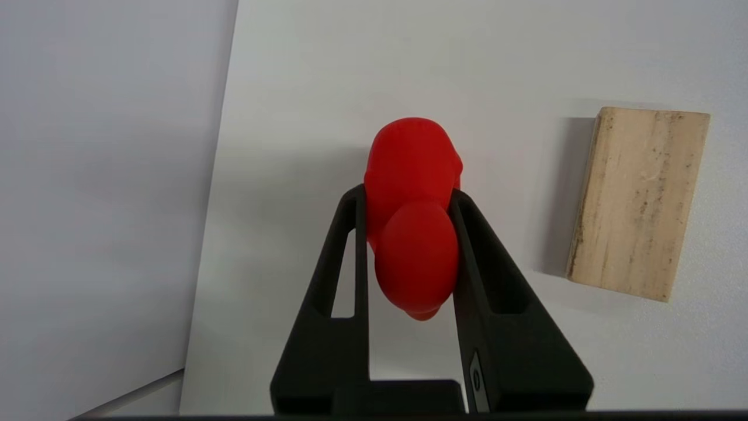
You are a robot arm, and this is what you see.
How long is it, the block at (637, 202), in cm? 6.1
